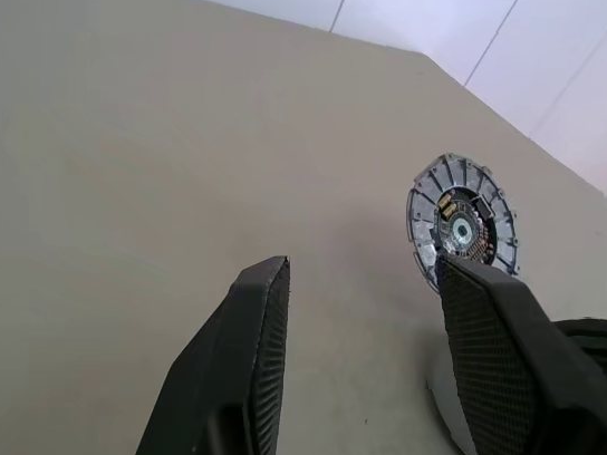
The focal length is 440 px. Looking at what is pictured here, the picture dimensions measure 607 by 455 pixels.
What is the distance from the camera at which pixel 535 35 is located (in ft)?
2.695

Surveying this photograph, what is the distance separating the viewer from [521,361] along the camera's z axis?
6.2cm

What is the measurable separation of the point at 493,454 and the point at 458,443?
5.73 inches

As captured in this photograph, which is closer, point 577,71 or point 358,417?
point 358,417

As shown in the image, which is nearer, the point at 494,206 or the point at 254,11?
the point at 494,206

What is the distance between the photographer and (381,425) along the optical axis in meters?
0.197

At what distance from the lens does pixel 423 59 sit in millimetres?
810

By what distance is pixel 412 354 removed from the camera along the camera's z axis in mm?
236

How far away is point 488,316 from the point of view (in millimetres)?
73

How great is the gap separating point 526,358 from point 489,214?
0.710 ft

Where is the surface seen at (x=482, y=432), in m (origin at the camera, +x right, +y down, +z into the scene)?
(0.032, 0.036, 0.076)

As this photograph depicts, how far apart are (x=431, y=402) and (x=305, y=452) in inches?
2.97

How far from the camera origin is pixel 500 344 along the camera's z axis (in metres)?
0.068

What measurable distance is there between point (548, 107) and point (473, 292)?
3.356 feet

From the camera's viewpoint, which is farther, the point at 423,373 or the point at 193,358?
the point at 423,373

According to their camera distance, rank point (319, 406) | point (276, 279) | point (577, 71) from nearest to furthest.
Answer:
point (276, 279), point (319, 406), point (577, 71)

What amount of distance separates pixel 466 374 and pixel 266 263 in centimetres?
4.7

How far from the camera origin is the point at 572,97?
0.926 m

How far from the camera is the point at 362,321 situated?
240 millimetres

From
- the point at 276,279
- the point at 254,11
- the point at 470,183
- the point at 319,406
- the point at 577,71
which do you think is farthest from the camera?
the point at 577,71

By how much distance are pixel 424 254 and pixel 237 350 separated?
0.561 feet

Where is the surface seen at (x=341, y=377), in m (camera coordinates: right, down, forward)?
(0.018, 0.072, 0.209)

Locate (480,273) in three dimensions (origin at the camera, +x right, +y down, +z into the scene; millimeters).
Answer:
(34, 9, 84)
